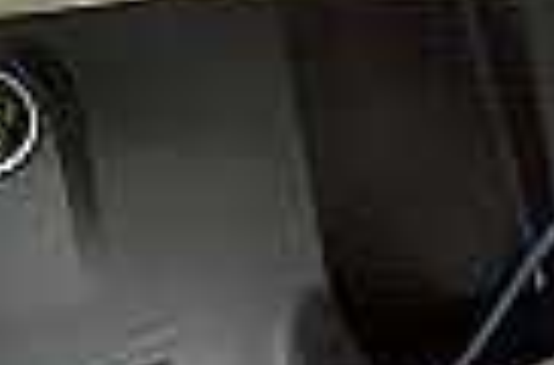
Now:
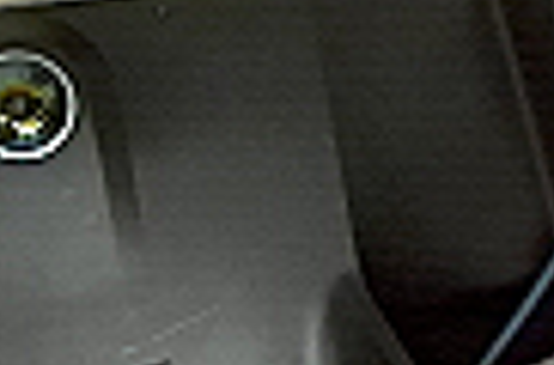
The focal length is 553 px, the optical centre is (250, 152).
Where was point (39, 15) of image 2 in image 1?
[4, 27]
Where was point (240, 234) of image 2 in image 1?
[207, 249]
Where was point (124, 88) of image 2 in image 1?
[89, 102]
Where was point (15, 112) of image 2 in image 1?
out of view
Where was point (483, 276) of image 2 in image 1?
[455, 289]
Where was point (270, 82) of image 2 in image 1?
[239, 95]
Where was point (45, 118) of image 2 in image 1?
[3, 136]
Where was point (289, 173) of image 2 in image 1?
[257, 187]
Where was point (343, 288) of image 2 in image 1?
[313, 302]
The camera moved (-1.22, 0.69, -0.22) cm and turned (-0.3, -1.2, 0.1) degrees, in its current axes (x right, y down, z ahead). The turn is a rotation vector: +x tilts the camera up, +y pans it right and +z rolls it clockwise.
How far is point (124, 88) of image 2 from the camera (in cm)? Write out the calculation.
Same point in image 1: (89, 102)
Lens distortion: small
Corrected for the turn = (89, 102) rotated by (0.3, 1.2, -0.1) degrees = (101, 100)
Shift in x = 101 − 124 = -23 px
Pixels from centre = 101 − 250 = -149 px
Depth = (focal length × move right − pixels from centre × move ahead) ÷ shift = (553 × (-1.22) − (-149) × (-0.22)) ÷ (-23) = (-674.66 − 32.78) ÷ (-23) = -707.44 ÷ (-23) = 30.8 cm
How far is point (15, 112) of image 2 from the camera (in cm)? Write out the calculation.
Same point in image 1: out of view, so can't triangulate
Estimated depth ≈ 26.6 cm
